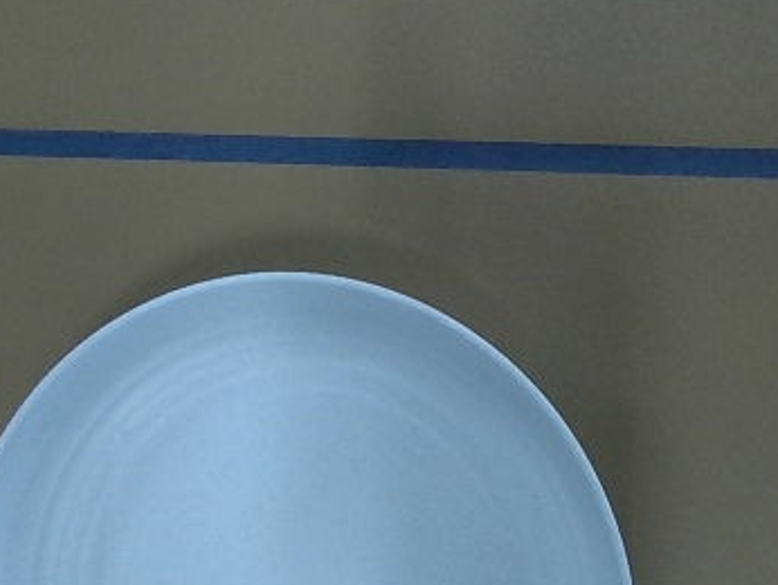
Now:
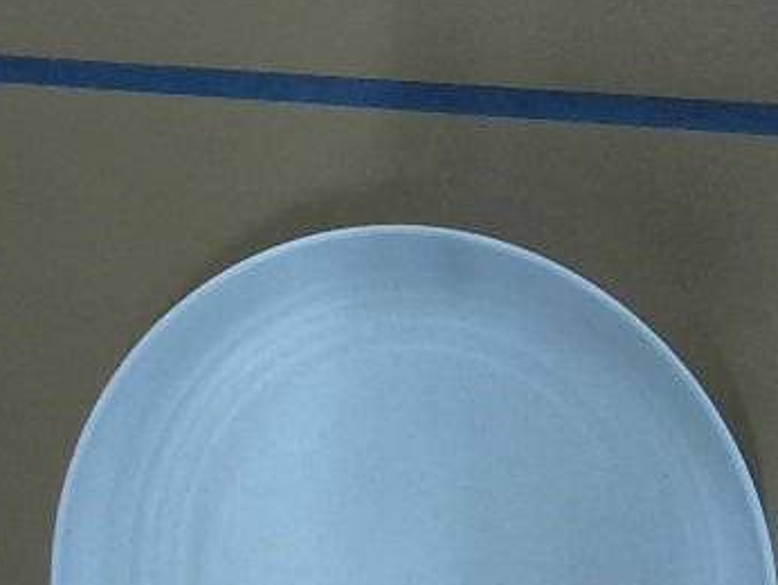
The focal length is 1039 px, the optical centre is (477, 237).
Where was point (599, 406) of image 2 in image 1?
[471, 435]
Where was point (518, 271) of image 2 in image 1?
[389, 311]
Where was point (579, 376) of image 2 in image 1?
[451, 408]
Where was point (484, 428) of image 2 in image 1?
[367, 462]
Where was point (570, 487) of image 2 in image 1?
[448, 514]
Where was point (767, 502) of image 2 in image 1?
[633, 519]
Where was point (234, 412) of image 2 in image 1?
[128, 459]
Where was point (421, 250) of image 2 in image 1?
[298, 296]
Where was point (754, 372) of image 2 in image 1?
[615, 396]
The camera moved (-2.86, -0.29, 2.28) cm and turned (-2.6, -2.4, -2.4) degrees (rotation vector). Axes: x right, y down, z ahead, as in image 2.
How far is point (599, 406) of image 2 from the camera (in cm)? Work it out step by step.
Match in image 1: (471, 435)
Lens distortion: small
Corrected for the turn = (471, 435) rotated by (2.6, 2.4, 2.4) degrees = (507, 387)
Disparity in x = 507 - 599 = -92 px
Pixels from centre = 507 - 477 = 30 px
Depth = (focal length * move right - pixels from centre * move ahead) / disparity = (1039 * (-2.86) - 30 * 2.28) / (-92) = (-2971.54 - 68.4) / (-92) = -3039.94 / (-92) = 33.0 cm
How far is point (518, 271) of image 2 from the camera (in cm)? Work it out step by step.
Match in image 1: (389, 311)
Lens distortion: small
Corrected for the turn = (389, 311) rotated by (2.6, 2.4, 2.4) degrees = (431, 261)
Disparity in x = 431 - 518 = -87 px
Pixels from centre = 431 - 477 = -46 px
Depth = (focal length * move right - pixels from centre * move ahead) / disparity = (1039 * (-2.86) - (-46) * 2.28) / (-87) = (-2971.54 - (-104.88)) / (-87) = -2866.66 / (-87) = 33.0 cm
